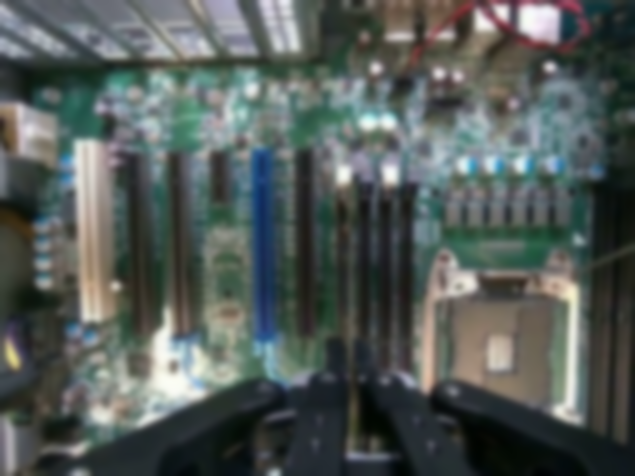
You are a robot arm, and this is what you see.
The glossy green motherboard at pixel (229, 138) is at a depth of 7.6 inches.
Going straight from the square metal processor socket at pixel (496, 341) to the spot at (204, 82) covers 7.6 inches.
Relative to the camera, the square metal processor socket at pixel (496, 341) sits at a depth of 7.6 inches.
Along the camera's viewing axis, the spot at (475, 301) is 7.6 inches out.
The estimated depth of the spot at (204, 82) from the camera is 7.6 inches.
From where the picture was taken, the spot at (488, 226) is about 7.6 inches away.
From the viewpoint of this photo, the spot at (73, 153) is 7.7 inches away.
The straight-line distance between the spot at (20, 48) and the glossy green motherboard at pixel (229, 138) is 3.9 inches.
